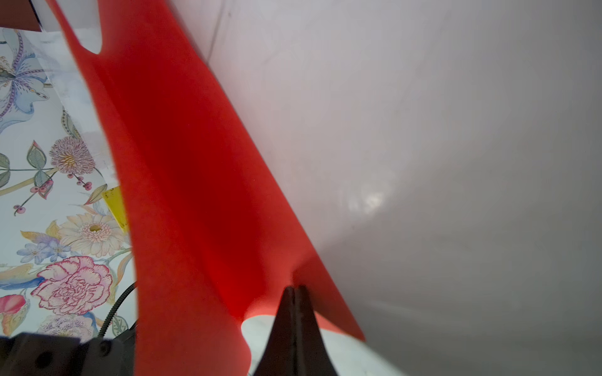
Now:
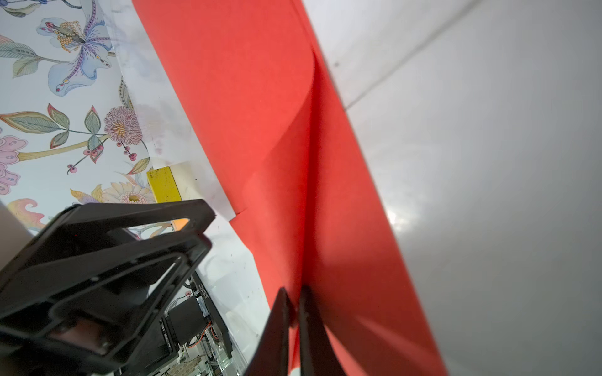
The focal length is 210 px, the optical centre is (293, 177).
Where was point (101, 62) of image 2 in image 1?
[37, 95]
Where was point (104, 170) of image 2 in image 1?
[58, 205]
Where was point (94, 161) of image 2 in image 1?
[44, 197]
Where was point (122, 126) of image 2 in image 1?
[70, 157]
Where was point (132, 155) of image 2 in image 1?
[86, 185]
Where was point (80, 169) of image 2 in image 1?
[29, 209]
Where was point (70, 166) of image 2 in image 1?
[16, 207]
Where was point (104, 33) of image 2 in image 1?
[36, 65]
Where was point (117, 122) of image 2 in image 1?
[64, 154]
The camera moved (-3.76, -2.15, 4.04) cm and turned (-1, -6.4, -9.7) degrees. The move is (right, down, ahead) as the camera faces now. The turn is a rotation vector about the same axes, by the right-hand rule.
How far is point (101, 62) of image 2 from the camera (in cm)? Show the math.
In image 1: (37, 95)
Lens distortion: small, but non-square pixels can throw off triangulation
Depth ~ 48.8 cm
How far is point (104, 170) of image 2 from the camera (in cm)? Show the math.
In image 1: (58, 205)
Lens distortion: small
Corrected for the turn = (58, 205) rotated by (1, 6.4, 9.7) degrees = (104, 165)
Disparity in y = 165 - 170 = -5 px, too small to triangulate
Depth ~ 52.7 cm
